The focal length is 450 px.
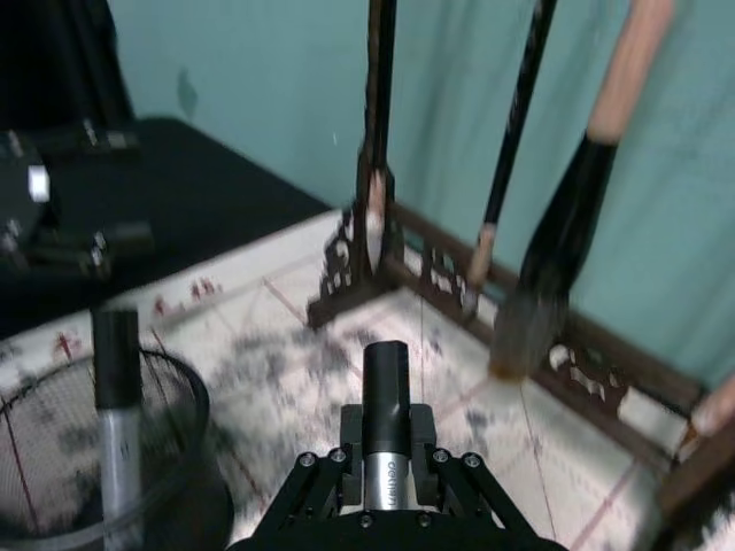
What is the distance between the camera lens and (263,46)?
1.630ft

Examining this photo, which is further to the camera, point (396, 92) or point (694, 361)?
point (396, 92)

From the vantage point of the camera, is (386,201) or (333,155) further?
(333,155)

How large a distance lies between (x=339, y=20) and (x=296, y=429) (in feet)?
1.148

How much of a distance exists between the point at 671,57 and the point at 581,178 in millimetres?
141

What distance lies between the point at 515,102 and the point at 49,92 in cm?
91.8

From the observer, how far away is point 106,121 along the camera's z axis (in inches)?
33.58

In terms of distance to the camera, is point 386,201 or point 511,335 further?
point 386,201

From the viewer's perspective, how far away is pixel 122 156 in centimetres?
29.7

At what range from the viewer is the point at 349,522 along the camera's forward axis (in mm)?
109

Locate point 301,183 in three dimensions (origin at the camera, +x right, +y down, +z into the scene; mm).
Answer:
(-77, -113, 551)

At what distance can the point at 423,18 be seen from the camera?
345 millimetres

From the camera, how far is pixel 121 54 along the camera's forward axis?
789mm

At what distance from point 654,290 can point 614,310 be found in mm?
32

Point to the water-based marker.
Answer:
(385, 385)

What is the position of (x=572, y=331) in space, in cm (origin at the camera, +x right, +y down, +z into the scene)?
(10.5, 2.8, 22.7)

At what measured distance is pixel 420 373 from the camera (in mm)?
326

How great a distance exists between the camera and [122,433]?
0.193 meters
